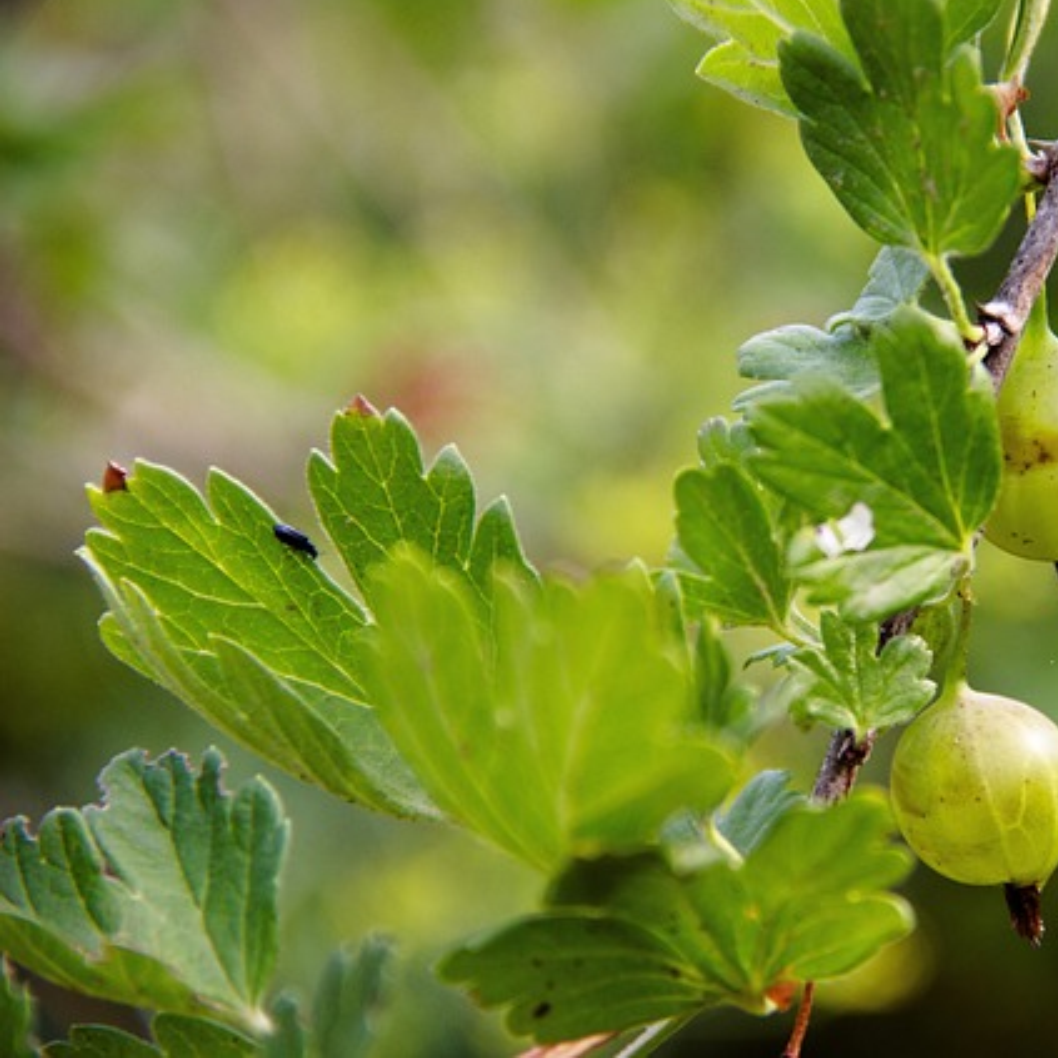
[request] Please compute the straight-line distance between point (891, 501) and the green leaf seen at (696, 929). No need to be exact.
[reply] Somewhere around 33mm.
[request] Work out how far point (186, 584) is from the camera's viewpoint. No need to be exact.
[reply] Roughly 203mm from the viewpoint.
[request] what depth is the green leaf seen at (696, 929) at
No need to be exact.
[reply] Close to 179mm.
[request] Point (964, 774) is how far from the camera? No need to be exact.
[reply] About 195mm.
[request] What's the depth to point (388, 433)? No need to be exact.
[reply] The depth is 203mm.
[request] Find the depth of point (891, 501). No need to be exact.
[reply] It's 187mm away.
[request] Between point (964, 774) and point (388, 433), how far is it? No need to be exact.
[reply] Roughly 50mm in a straight line.
